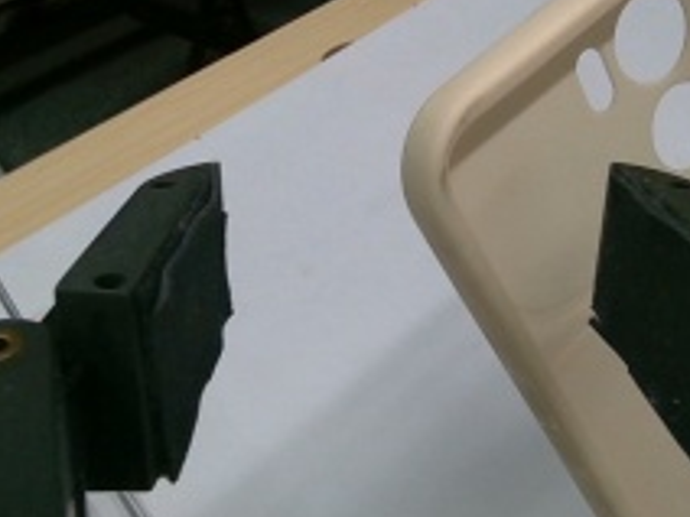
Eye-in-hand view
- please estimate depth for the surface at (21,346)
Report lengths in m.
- 0.074 meters
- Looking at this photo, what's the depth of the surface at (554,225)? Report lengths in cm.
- 13.1 centimeters
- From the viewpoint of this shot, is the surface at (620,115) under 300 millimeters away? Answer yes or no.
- yes
